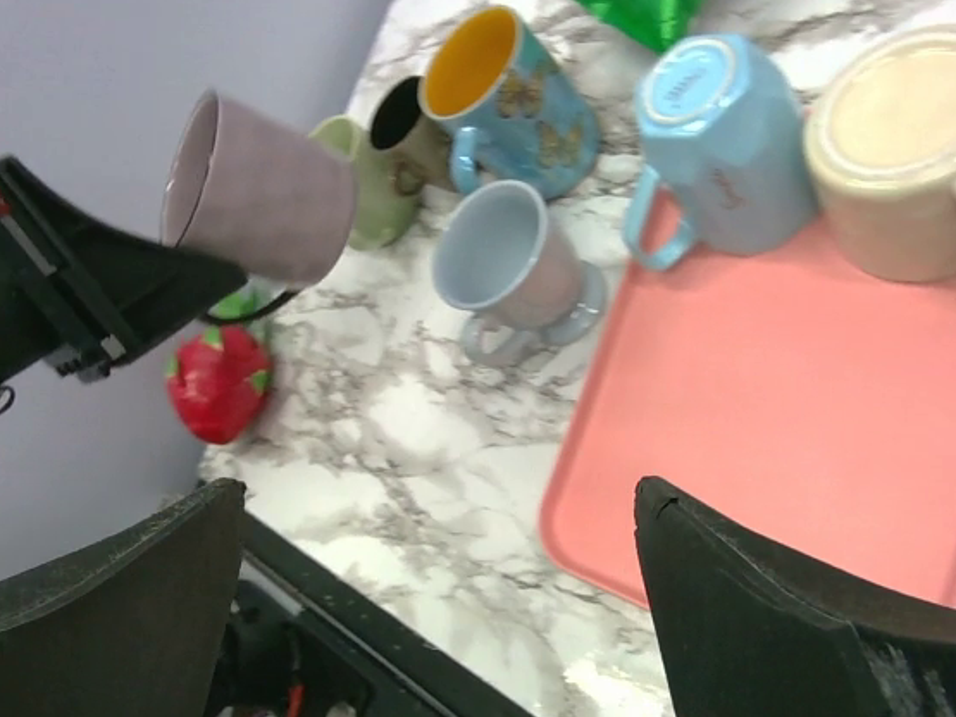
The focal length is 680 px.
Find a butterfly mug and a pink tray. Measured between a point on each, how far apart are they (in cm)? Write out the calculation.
Butterfly mug: pixel (496, 92), depth ≈ 42.2 cm
Pink tray: pixel (825, 402), depth ≈ 35.4 cm
Gap in the image plane ≈ 25.9 cm
Depth gap = 42.2 − 35.4 = 6.8 cm
Distance = √(gap in the image plane² + depth gap²) = √(25.9² + 6.8²) = 26.8 cm
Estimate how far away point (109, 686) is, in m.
0.092
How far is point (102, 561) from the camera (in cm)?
9.8
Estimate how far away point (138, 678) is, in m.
0.101
